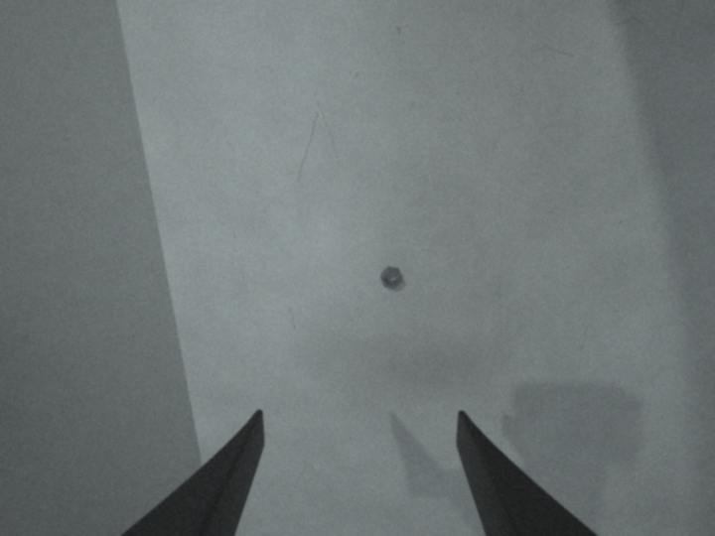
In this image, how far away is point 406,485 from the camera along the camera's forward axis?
1.202 ft

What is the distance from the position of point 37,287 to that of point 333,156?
1322 millimetres

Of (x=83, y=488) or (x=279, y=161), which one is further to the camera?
(x=83, y=488)

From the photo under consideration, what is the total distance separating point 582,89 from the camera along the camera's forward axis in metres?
0.20

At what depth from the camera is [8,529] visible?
1846 mm

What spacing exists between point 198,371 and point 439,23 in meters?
0.30

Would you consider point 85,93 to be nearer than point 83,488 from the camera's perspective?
Yes

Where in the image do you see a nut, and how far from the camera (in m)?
(388, 272), 0.246 m

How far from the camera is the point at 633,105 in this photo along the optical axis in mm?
197

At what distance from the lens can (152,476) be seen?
5.117 ft

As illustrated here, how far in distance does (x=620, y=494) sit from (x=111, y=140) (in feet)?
3.73

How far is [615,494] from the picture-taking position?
0.35 metres

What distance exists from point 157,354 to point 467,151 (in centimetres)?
129.5

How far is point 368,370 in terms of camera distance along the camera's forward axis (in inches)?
11.71

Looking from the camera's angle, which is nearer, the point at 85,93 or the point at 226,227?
the point at 226,227

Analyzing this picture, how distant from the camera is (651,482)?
342 mm

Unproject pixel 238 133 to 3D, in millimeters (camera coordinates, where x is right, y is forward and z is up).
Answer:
(-69, 216, 78)

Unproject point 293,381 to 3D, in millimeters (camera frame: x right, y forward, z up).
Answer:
(-53, 308, -94)
